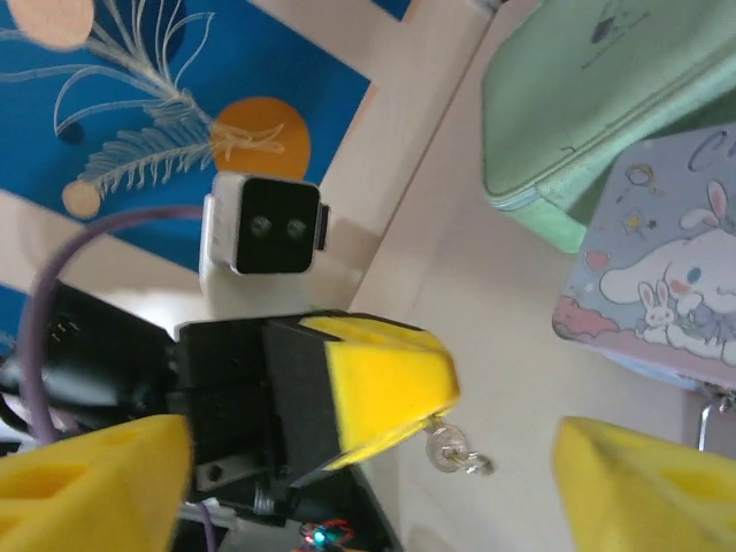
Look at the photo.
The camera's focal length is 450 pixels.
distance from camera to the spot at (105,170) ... 660 millimeters
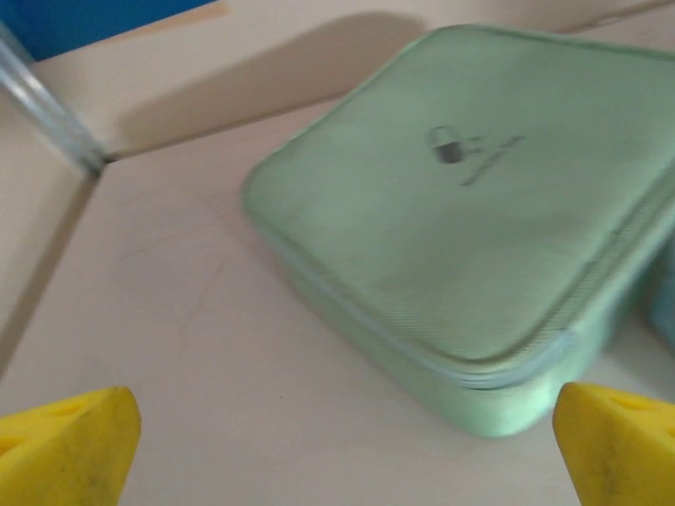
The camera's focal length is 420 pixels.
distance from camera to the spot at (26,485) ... 63 millimeters
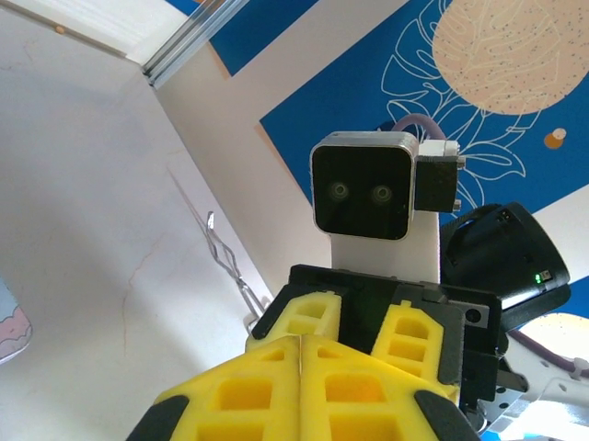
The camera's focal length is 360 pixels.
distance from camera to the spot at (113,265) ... 407 millimeters
